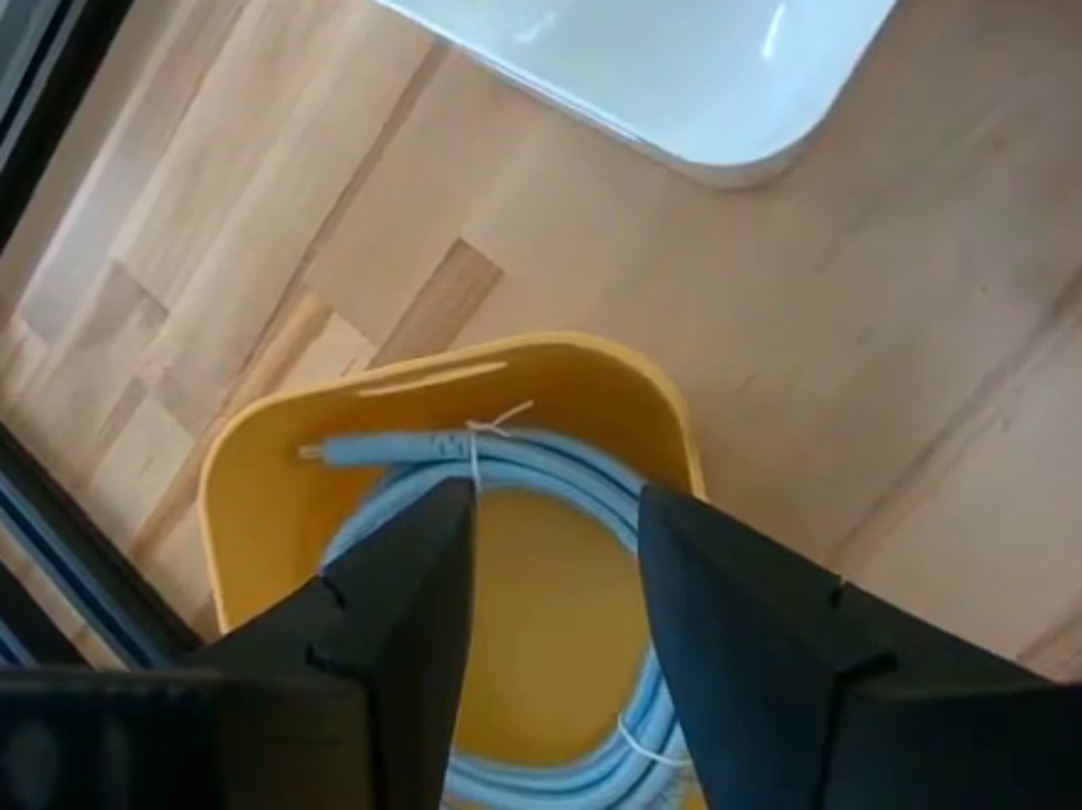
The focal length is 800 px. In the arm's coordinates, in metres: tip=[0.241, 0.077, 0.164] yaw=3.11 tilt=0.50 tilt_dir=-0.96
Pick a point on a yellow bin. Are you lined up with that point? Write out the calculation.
Yellow bin: pixel (253, 467)
Spot straight below the gripper: (647, 458)
Gap right in the picture ≈ -0.115 m
Gap up in the picture ≈ -0.003 m
Picture right, in the arm's axes = (cos(yaw), sin(yaw)) = (cos(3.11), sin(3.11)) = (-1.000, 0.032)
Picture up, in the arm's axes = (-sin(yaw), cos(yaw)) = (-0.032, -1.000)
Move = gap right × picture right + gap up × picture up = -0.115 × (-1.000, 0.032) + (-0.003) × (-0.032, -1.000) = (0.115, -0.001) m
New position = tip + move = (0.241, 0.077) + (0.115, -0.001) = (0.356, 0.076) m
Distance to move = √(0.115² + (-0.001)²) = 0.115 m
Lined up (within 0.02 m)? 0.115 ≥ 0.02, so no
